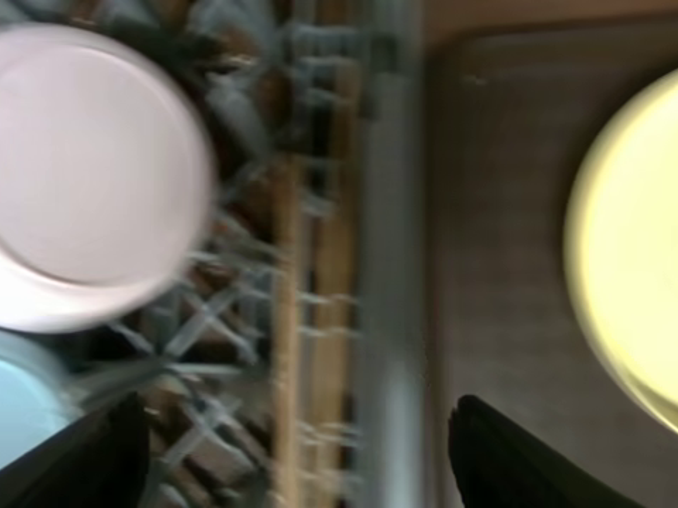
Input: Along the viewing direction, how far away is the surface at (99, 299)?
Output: 5.8 inches
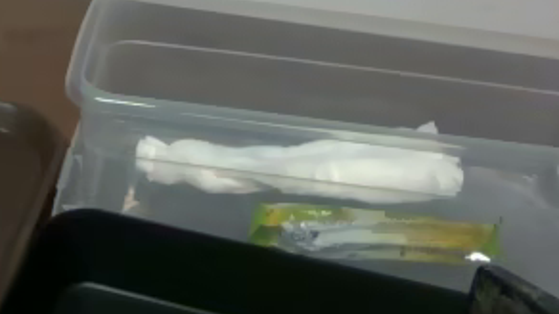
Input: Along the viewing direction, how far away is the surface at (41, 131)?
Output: 14.8 inches
